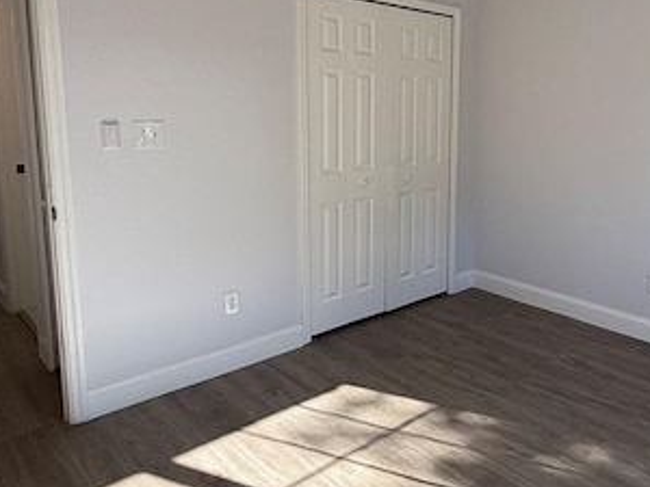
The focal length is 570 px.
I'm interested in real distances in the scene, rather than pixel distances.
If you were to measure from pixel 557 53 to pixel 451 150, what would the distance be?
1.07m

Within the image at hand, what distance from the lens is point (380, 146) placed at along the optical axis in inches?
150

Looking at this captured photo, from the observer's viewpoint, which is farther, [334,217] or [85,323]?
[334,217]

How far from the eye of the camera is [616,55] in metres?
3.15

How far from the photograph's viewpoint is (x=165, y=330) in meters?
3.22

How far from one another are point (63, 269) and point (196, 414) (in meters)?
0.90

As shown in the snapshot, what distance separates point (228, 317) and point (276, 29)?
1.61 m

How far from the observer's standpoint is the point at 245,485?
249 centimetres

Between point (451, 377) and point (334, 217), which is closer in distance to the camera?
point (451, 377)

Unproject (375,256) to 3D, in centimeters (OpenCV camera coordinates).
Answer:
(38, 8, 398)

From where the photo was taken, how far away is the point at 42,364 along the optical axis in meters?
3.75

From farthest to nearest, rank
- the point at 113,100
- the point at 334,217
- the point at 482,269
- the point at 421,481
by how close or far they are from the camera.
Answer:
the point at 482,269, the point at 334,217, the point at 113,100, the point at 421,481

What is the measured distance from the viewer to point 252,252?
134 inches

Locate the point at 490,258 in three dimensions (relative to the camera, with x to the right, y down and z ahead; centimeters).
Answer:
(134, 12, 438)

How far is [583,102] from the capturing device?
3410mm

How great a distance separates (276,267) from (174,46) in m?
1.32

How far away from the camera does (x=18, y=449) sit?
2.92m

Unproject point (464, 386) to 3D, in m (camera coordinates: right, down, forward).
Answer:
(0.77, 0.76, 3.05)

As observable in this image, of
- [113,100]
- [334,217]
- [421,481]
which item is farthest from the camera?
[334,217]

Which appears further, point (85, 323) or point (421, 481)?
point (85, 323)

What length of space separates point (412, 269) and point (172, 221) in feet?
5.87

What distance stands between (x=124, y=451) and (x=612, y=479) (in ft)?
6.75

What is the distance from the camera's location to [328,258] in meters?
3.76
